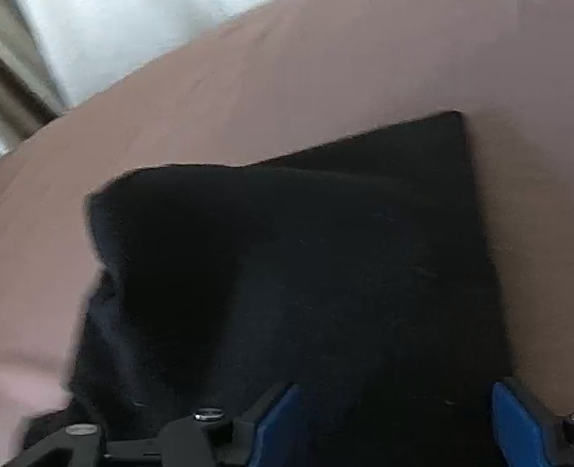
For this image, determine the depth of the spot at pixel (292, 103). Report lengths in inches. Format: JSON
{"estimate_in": 15.5}
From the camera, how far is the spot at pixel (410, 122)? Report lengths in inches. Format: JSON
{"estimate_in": 11.5}
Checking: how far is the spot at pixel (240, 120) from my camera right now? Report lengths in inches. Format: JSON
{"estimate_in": 16.6}
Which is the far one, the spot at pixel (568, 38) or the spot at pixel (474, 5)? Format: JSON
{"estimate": "spot at pixel (474, 5)"}
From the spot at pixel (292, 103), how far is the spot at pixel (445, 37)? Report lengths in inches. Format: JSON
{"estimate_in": 4.4}
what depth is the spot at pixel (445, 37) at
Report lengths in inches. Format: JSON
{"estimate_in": 13.5}
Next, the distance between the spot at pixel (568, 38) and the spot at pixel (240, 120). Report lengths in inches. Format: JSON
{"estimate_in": 9.2}
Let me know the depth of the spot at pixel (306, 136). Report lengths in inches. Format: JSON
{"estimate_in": 14.2}
